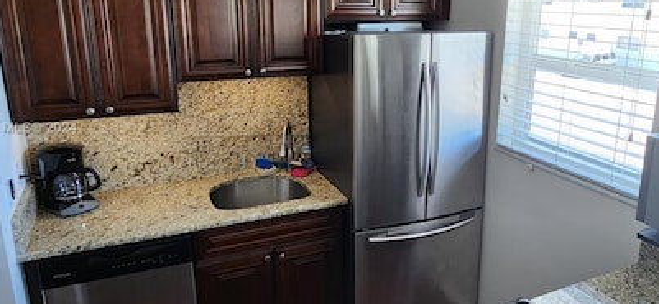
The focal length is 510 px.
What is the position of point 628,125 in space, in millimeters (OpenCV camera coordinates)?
(1235, -107, 1975)

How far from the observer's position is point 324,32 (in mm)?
2728

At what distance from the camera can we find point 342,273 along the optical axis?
2.86 meters

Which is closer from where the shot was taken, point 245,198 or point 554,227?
point 554,227

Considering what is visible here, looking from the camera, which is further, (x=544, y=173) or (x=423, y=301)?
(x=423, y=301)

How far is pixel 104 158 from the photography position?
9.30ft

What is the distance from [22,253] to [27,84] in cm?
69

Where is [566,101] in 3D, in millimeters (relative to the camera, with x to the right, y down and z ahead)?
(1104, -236, 2261)

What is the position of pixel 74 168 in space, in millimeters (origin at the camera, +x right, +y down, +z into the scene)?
(-1196, 73, 2613)

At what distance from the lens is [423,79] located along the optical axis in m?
2.52

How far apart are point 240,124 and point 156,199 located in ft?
2.05

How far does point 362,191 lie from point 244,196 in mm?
792

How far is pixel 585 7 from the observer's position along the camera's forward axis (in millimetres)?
2073

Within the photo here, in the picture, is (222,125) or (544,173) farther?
(222,125)

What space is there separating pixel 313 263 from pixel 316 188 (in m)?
0.40

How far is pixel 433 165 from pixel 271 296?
1.08 m

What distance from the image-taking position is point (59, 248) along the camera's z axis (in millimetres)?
2247

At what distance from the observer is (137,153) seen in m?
2.89

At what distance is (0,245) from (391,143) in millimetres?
1630

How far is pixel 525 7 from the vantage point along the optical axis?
7.93ft

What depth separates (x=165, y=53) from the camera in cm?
246
